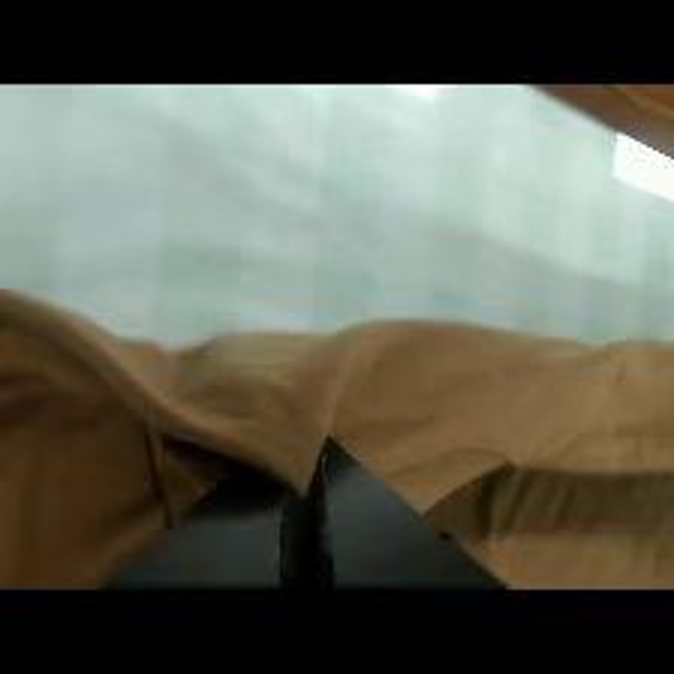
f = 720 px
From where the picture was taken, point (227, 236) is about thirty centimetres away.
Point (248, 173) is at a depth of thirty centimetres.
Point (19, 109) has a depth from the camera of twenty-four centimetres.
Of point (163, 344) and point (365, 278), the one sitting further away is point (365, 278).
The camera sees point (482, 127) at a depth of thirty-nine centimetres.
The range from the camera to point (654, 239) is fifty-two centimetres.
